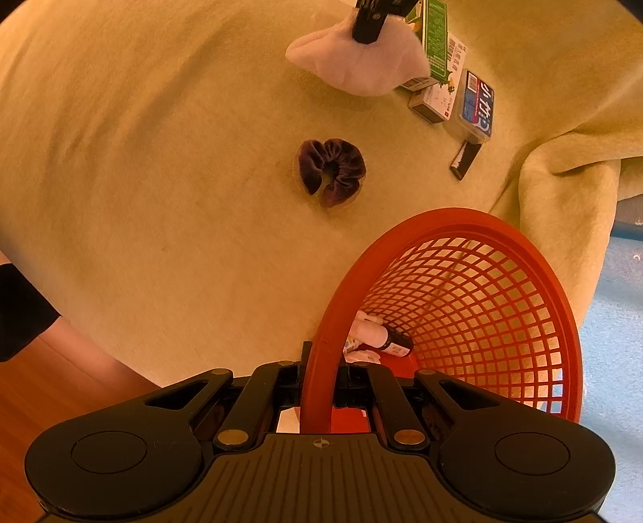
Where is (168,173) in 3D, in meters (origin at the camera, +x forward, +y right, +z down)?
(0.205, -0.122, -0.081)

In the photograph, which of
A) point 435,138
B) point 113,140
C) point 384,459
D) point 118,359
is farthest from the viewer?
point 435,138

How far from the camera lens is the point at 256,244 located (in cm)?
24.7

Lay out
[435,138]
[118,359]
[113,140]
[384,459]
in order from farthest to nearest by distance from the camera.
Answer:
[435,138] → [118,359] → [113,140] → [384,459]

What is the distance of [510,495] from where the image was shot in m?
0.04

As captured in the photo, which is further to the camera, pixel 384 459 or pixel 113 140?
pixel 113 140

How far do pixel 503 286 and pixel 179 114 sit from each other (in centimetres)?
27.0

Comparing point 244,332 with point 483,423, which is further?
point 244,332

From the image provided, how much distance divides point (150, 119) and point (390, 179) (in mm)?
227

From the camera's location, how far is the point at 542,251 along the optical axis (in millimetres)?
257

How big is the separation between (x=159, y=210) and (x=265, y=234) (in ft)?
0.30

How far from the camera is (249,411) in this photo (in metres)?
0.07

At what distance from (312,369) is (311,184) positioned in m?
0.17

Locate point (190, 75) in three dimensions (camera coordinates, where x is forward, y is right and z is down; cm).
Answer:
(18.7, -10.8, -16.5)

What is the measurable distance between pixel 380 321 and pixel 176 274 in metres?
0.18

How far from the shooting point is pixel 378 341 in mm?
264

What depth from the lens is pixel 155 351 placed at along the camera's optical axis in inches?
9.29

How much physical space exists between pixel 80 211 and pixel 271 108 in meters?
0.18

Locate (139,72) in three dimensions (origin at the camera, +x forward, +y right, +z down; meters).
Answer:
(0.168, -0.152, -0.168)

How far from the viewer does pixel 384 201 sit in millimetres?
284

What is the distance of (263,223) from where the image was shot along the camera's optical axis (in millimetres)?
245

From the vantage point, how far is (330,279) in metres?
0.28

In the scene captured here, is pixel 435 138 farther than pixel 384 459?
Yes
